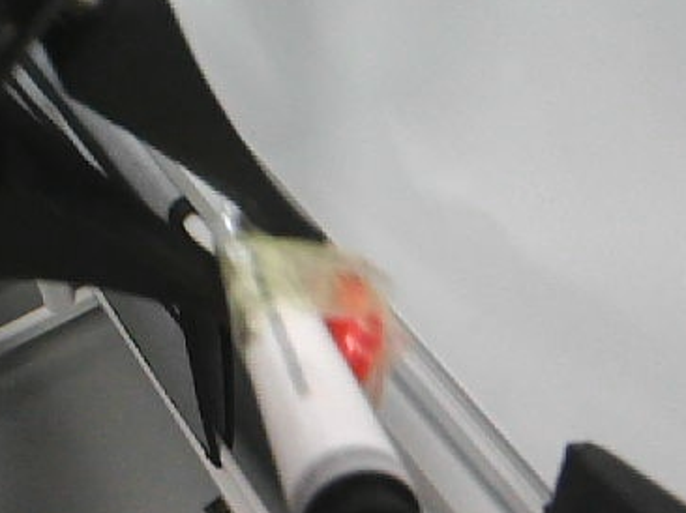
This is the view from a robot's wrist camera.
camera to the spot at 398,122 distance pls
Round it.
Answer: about 27 cm
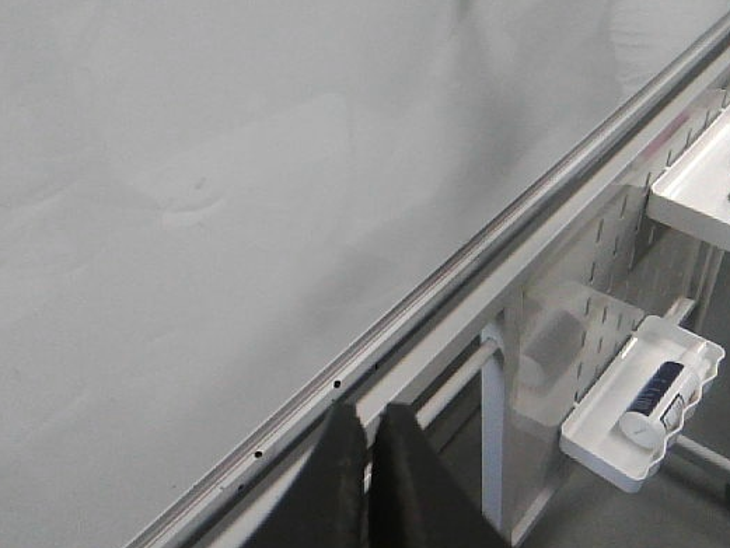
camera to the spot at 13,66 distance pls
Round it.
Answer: about 16 cm
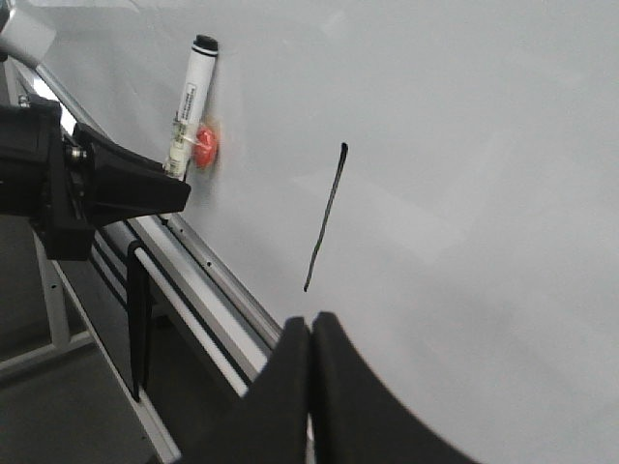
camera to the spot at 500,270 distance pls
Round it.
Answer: about 19 cm
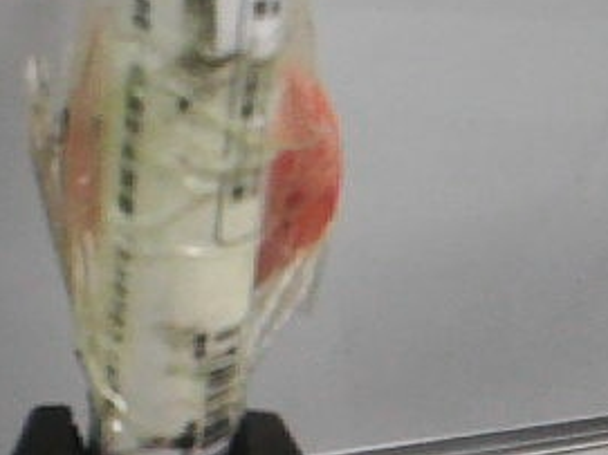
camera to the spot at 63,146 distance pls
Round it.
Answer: about 11 cm
